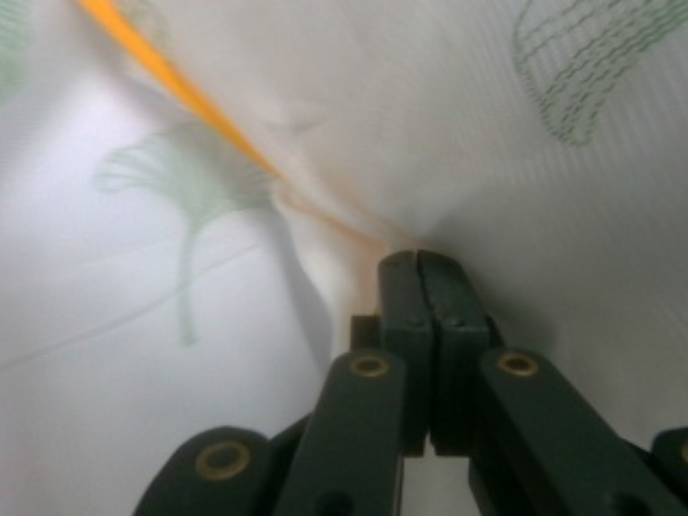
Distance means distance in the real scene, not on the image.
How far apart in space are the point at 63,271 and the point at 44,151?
3.2 cm

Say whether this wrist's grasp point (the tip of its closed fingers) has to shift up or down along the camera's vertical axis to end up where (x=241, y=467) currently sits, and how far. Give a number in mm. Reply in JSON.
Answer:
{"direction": "down", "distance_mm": 19}

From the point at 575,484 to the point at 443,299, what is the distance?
0.140 feet

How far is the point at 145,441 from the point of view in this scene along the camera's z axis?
0.112 meters

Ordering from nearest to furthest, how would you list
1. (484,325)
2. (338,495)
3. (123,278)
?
(338,495) < (484,325) < (123,278)

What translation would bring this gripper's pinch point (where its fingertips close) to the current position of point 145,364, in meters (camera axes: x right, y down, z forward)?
(-0.066, 0.021, 0.010)

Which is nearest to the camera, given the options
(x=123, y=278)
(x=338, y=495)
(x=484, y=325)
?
(x=338, y=495)

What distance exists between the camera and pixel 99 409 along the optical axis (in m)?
0.117

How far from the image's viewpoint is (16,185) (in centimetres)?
12.2

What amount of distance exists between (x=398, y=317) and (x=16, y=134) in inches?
4.36

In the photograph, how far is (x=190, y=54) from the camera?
115 millimetres

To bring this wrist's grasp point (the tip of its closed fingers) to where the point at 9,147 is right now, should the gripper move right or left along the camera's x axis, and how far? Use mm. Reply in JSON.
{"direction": "left", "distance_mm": 100}

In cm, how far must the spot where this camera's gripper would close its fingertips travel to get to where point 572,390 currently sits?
5.2

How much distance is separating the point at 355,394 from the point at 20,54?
0.129 meters

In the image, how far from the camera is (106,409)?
117 mm

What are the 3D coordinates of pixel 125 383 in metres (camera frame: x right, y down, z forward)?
(-0.054, 0.031, 0.120)

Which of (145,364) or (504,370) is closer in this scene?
(504,370)

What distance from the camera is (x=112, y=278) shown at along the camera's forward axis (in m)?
0.123

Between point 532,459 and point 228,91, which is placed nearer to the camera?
point 532,459

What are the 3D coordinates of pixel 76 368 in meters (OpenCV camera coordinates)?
(-0.065, 0.027, 0.117)

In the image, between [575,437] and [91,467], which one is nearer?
[575,437]

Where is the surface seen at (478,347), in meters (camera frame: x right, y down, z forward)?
(0.023, 0.015, 0.079)

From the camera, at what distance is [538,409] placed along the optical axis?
0.200 feet

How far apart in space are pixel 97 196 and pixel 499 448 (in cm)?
9.7

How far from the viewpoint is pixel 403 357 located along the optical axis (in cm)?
8.1

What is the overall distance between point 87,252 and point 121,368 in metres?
0.031

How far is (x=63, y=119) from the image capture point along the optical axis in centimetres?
10.6
